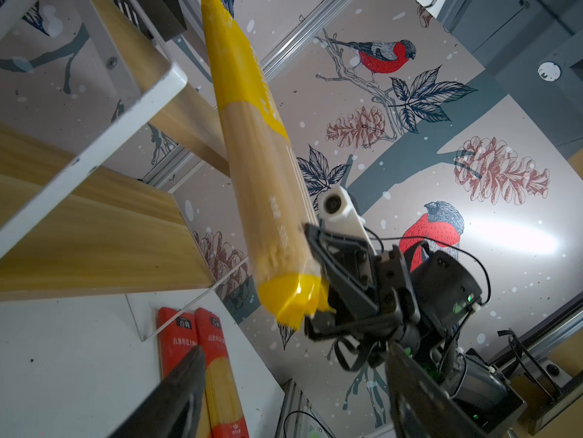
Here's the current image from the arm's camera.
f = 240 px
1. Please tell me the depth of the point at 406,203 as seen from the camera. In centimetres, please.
68.4 cm
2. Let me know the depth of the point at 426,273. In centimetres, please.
26.3 cm
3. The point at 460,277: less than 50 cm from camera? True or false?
true
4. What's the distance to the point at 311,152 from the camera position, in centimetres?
72.6 cm
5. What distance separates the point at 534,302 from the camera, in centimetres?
64.6 cm
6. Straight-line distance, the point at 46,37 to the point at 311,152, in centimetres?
56.8 cm
